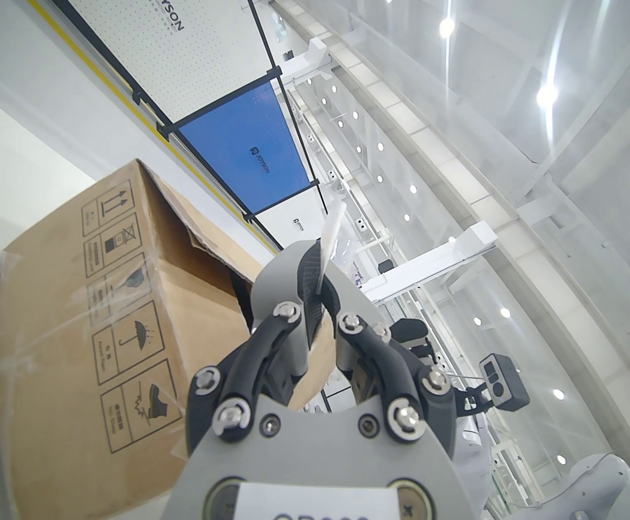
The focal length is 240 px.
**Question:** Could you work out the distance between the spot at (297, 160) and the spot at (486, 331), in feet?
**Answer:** ~30.8 ft

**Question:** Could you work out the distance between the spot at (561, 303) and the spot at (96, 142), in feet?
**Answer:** ~30.6 ft

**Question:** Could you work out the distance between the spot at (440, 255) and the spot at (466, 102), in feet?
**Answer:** ~16.5 ft

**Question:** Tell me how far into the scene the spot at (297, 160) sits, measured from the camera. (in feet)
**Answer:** ~9.1 ft

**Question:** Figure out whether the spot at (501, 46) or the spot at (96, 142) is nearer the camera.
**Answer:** the spot at (96, 142)

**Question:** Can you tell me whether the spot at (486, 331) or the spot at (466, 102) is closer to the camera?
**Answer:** the spot at (466, 102)

